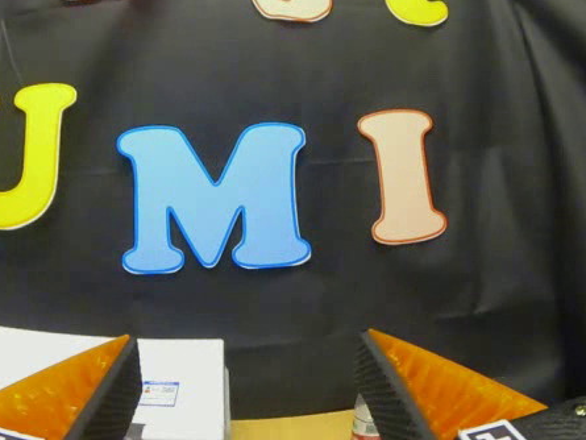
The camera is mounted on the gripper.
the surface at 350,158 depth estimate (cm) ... 83.2
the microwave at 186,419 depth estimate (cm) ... 39.0
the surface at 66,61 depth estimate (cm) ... 67.6
